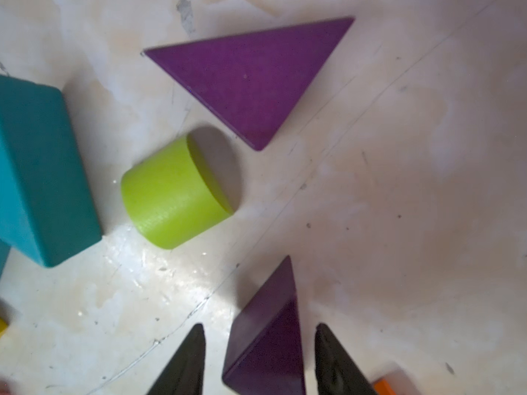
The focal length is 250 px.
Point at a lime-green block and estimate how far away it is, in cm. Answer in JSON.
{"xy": [175, 201], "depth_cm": 8.8}
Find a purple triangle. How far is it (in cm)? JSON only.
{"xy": [249, 74], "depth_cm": 7.0}
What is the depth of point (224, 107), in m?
0.071
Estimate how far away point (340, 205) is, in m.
0.103
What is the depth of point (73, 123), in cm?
10.1
